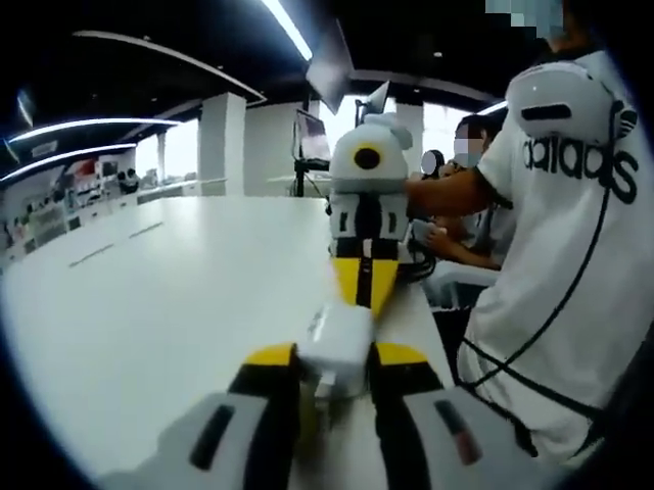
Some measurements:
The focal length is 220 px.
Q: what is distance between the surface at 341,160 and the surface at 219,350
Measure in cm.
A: Around 18.9cm
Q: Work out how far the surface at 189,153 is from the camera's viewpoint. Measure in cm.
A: Around 423.3cm
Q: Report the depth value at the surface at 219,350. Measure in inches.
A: Around 4.8in
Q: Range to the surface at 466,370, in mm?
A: Around 233mm
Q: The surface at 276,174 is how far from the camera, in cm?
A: Around 486.2cm
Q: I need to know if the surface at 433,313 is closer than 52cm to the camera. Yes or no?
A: Yes
